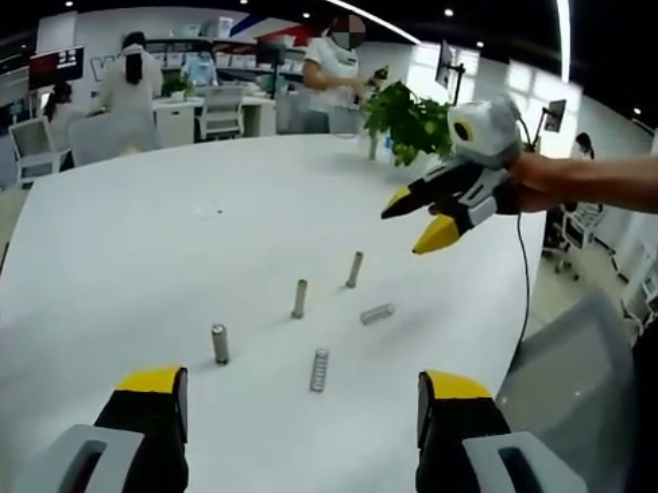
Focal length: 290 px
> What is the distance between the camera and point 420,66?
About 5.1 m
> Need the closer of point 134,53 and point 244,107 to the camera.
Point 134,53
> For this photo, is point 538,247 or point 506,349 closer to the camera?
Point 506,349
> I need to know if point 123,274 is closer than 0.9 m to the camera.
Yes
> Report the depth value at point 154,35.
About 3.5 m
